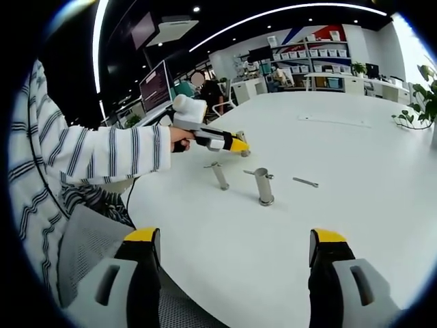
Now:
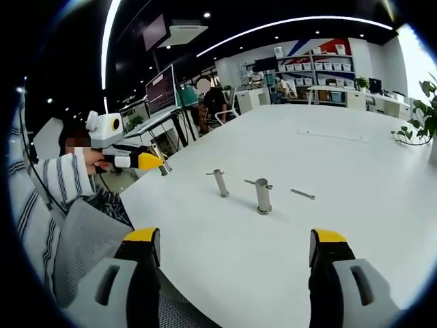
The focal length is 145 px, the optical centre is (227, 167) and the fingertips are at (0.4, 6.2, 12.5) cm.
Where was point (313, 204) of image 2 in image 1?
[316, 193]
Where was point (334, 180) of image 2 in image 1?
[337, 166]
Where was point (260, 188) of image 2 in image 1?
[260, 178]
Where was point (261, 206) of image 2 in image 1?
[263, 197]
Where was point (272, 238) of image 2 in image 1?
[275, 230]
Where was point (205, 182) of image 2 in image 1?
[204, 176]
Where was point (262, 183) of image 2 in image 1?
[262, 173]
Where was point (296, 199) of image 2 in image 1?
[299, 188]
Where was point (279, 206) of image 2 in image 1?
[281, 196]
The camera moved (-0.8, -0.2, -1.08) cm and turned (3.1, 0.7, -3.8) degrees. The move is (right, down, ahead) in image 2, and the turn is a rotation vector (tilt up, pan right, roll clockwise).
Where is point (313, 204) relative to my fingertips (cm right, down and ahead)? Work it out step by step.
In image 1: (316, 193)
Lens distortion: too large to triangulate
Estimated depth ≈ 21.9 cm
Right of the camera ≈ 15.1 cm
Down from the camera ≈ 6.6 cm
Offset = (right, down, depth) - fingertips = (15.1, 6.6, 21.9) - (0.4, 6.2, 12.5) = (14.7, 0.4, 9.4) cm
If I closed now, would that point be between the fingertips? no
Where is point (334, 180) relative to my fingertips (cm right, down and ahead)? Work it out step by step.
In image 1: (337, 166)
Lens distortion: too large to triangulate
Estimated depth ≈ 24.6 cm
Right of the camera ≈ 22.8 cm
Down from the camera ≈ 2.7 cm
Offset = (right, down, depth) - fingertips = (22.8, 2.7, 24.6) - (0.4, 6.2, 12.5) = (22.4, -3.5, 12.1) cm
If I closed now, would that point be between the fingertips? no
